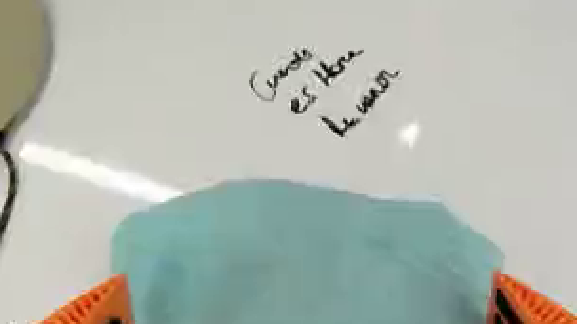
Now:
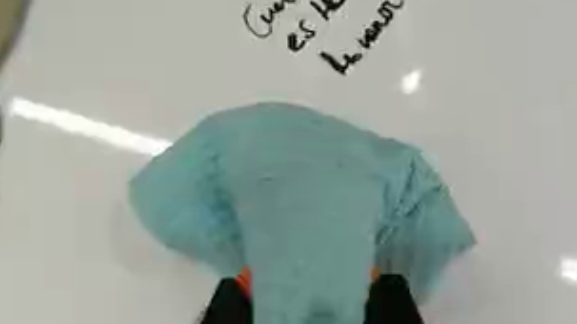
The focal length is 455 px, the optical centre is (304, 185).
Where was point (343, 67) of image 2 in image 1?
[342, 130]
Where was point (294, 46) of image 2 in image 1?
[296, 109]
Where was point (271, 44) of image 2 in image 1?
[275, 107]
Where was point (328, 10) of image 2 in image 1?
[328, 77]
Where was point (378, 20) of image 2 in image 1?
[375, 87]
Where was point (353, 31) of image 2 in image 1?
[351, 97]
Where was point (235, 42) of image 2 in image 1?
[241, 106]
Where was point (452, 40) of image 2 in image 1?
[444, 108]
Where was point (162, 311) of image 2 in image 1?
out of view
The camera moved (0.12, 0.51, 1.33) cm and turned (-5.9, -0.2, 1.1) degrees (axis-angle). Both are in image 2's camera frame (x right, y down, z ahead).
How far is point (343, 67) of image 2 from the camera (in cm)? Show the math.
Match in image 1: (342, 130)
Lens distortion: small
Without the rotation = (342, 130) rotated by (5.9, 0.2, -1.1) degrees = (343, 81)
Shift in y = 81 − 67 = 14 px
Pixels from centre = 81 − 185 = -104 px
Depth = (focal length × move down − pixels from centre × move ahead) / shift = (455 × 0.51 − (-104) × 1.33) / 14 = (232.05 − (-138.32)) / 14 = 370.37 / 14 = 26.5 cm
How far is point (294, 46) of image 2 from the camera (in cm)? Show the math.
Match in image 1: (296, 109)
Lens distortion: small
Without the rotation = (296, 109) rotated by (5.9, 0.2, -1.1) degrees = (295, 60)
Shift in y = 60 − 46 = 14 px
Pixels from centre = 60 − 185 = -125 px
Depth = (focal length × move down − pixels from centre × move ahead) / shift = (455 × 0.51 − (-125) × 1.33) / 14 = (232.05 − (-166.25)) / 14 = 398.3 / 14 = 28.4 cm
